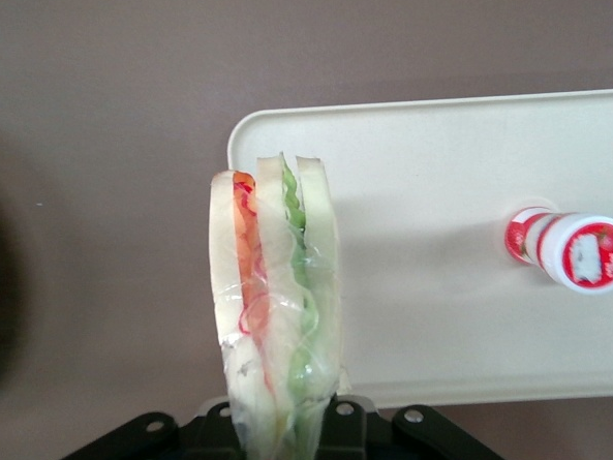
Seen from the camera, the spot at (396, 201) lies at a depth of 13 inches.
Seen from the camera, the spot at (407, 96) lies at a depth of 13 inches.
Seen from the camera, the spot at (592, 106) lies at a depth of 12 inches.
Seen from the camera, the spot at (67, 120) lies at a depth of 13 inches.
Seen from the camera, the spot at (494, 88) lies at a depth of 13 inches.
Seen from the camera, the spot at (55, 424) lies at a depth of 15 inches.
